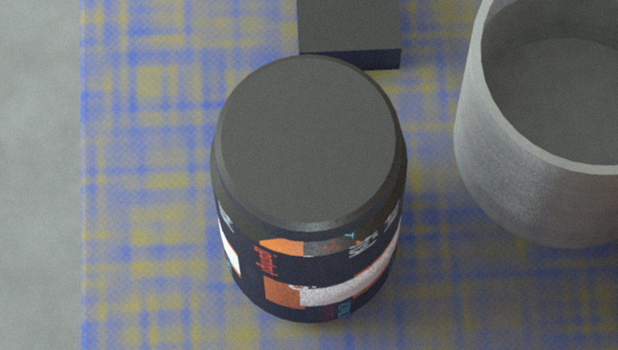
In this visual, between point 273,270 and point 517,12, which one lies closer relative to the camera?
point 273,270

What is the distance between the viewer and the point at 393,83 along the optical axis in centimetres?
67.9

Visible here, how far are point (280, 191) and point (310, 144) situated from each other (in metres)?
0.017

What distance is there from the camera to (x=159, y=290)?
0.655 metres

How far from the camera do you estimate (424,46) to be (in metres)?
0.683

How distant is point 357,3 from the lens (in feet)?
2.187

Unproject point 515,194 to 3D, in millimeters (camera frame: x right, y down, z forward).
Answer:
(69, 6, 623)

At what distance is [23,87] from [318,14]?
3.171 feet

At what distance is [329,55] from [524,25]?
0.229 feet

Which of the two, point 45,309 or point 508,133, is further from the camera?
point 45,309

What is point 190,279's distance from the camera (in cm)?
65.6

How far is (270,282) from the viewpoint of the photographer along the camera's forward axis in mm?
604

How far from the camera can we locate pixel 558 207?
24.27 inches

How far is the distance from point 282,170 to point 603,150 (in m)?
0.161

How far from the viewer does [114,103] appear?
0.677 metres

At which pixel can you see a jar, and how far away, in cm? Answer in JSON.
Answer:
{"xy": [309, 187], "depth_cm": 55.0}

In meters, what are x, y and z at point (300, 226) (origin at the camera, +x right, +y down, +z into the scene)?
(-0.002, 0.015, 0.547)

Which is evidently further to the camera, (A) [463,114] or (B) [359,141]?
(A) [463,114]
